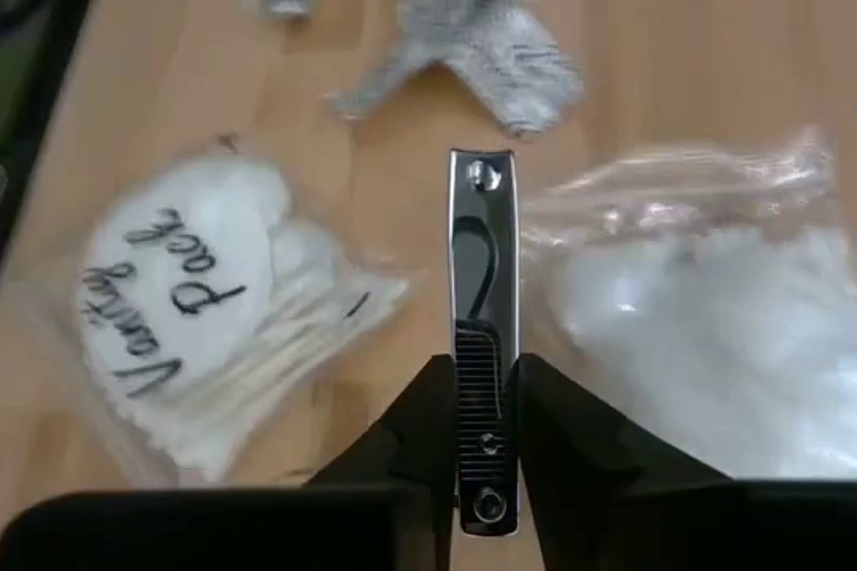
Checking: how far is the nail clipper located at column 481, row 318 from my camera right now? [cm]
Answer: 10.3 cm.
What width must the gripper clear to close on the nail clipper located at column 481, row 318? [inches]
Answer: 0.5 in.
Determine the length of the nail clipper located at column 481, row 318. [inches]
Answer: 3.0 in.
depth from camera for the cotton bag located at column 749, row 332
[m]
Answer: 0.115 m.
